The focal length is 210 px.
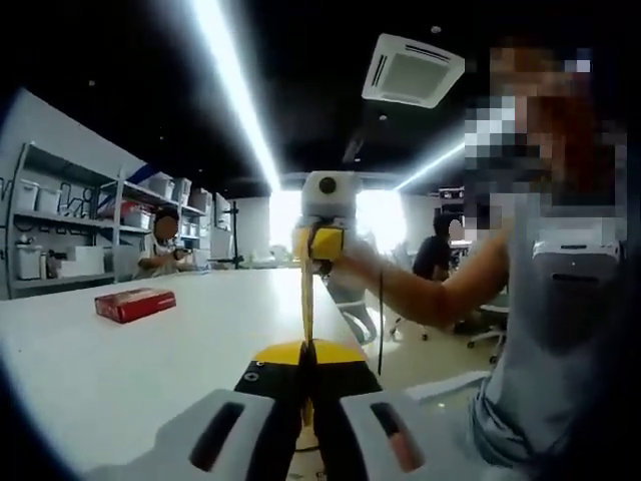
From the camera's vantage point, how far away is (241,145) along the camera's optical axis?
129.34 inches

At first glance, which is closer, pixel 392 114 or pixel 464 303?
pixel 464 303

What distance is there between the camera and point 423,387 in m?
0.366

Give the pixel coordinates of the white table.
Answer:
[130,351]

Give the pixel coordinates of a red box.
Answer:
[134,303]

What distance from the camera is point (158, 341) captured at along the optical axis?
296 mm

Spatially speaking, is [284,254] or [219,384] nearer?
[219,384]

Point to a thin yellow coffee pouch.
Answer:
[306, 306]

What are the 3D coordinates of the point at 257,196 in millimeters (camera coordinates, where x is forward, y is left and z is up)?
(4911, 1374, 1128)

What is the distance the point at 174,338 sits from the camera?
32.4 cm

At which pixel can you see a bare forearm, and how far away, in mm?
(431, 291), 357 mm

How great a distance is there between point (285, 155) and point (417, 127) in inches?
96.02

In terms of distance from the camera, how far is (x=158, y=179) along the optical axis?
2758 millimetres

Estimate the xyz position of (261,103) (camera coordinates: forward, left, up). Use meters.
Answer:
(2.257, 0.687, 1.813)

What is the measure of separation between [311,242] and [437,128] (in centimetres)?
357.5

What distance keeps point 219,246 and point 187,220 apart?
2302mm

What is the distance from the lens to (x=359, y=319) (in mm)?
1010

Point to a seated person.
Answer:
(163,249)

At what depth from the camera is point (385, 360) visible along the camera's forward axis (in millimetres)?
1593

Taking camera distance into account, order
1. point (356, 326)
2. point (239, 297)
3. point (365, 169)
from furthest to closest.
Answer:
point (365, 169)
point (356, 326)
point (239, 297)

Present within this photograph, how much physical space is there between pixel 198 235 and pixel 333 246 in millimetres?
4330

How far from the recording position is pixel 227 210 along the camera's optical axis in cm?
220.7
